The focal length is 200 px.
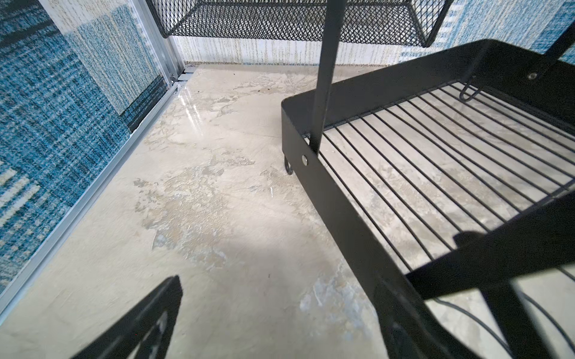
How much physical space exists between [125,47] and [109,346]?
40.8cm

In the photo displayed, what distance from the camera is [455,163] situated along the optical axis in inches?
8.12

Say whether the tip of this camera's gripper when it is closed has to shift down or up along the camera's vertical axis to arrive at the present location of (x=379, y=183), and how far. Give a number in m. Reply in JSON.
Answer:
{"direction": "up", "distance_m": 0.042}

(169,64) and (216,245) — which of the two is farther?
(169,64)

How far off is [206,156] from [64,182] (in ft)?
0.61

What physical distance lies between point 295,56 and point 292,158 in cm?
25.6

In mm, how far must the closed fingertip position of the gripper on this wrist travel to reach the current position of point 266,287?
70

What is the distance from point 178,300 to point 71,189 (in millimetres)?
280

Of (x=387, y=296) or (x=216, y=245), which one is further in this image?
(x=216, y=245)

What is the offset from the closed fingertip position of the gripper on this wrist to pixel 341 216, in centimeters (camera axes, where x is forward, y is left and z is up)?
(3.6, -4.1, 2.5)

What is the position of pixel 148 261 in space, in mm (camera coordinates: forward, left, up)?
(173, 111, -71)

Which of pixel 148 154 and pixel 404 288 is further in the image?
pixel 148 154

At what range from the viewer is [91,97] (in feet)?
0.91

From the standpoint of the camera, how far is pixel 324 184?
14.0cm

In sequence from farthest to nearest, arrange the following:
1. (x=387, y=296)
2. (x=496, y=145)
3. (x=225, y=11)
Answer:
(x=225, y=11) → (x=496, y=145) → (x=387, y=296)

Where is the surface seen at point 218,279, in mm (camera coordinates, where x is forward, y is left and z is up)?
(161, 48, -79)

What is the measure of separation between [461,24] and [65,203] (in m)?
0.64

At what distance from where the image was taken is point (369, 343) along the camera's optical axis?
13.4 centimetres

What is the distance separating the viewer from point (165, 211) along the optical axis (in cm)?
20.1

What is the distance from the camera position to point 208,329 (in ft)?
0.47

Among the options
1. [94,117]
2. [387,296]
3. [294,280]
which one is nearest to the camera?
[387,296]

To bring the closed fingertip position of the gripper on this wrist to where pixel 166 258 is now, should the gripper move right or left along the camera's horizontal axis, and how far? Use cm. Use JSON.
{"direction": "left", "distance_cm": 9.6}

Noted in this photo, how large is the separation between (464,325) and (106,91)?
1.511 feet

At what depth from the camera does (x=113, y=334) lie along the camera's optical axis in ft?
0.21

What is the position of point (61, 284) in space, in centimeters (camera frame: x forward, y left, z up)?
(16.5, 17.8, -8.6)

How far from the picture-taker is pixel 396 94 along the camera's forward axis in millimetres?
254

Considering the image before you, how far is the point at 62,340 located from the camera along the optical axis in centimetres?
14.3
